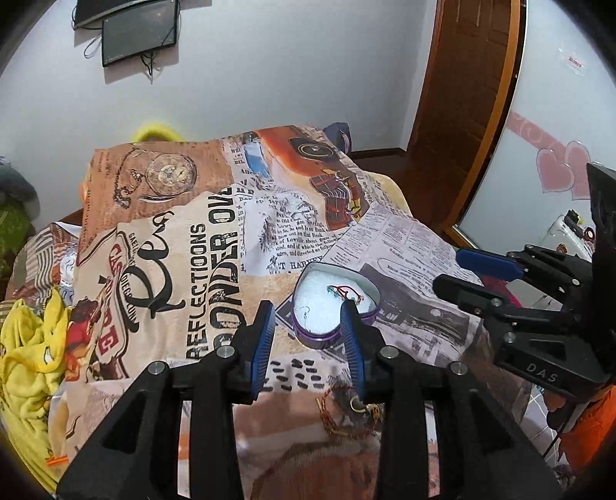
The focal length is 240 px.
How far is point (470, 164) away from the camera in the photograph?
1.449 meters

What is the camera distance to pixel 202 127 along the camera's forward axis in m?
1.131

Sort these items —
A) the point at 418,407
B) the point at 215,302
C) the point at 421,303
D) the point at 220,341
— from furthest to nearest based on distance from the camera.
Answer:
the point at 421,303 > the point at 215,302 > the point at 220,341 > the point at 418,407

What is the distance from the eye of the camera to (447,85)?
133.6 centimetres

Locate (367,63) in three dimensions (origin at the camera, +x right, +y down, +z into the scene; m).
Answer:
(0.422, -1.340, 1.292)

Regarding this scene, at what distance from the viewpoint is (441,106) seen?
1.487 m

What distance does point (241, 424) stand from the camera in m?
0.144

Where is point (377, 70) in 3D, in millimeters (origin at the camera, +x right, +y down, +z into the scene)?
(517, -1343, 1371)

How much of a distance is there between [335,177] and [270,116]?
1.048 metres

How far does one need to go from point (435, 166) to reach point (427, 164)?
8.8cm

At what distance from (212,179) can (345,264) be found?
1.232 ft

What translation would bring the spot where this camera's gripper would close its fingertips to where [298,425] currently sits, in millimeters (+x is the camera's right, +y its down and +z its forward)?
(-8, 109, 22)

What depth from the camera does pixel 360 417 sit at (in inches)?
6.87

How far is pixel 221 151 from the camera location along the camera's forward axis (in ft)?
2.178

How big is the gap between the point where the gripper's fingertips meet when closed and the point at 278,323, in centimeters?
14.4

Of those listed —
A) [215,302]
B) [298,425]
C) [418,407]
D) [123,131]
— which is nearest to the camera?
[418,407]

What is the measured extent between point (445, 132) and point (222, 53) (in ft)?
5.700

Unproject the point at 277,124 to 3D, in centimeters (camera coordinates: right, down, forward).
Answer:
(-19.9, -79.5, 136.3)

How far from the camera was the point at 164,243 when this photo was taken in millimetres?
286

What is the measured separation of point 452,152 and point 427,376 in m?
2.067

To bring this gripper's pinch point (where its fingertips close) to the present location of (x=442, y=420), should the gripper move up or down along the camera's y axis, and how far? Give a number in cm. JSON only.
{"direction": "down", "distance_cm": 2.1}

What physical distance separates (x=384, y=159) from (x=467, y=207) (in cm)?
112.2

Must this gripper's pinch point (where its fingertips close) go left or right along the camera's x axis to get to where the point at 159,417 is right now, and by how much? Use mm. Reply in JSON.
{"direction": "left", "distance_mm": 43}

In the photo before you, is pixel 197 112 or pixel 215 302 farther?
pixel 197 112

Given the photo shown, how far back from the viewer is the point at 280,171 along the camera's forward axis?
0.590 m

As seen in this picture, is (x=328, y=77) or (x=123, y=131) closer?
(x=123, y=131)
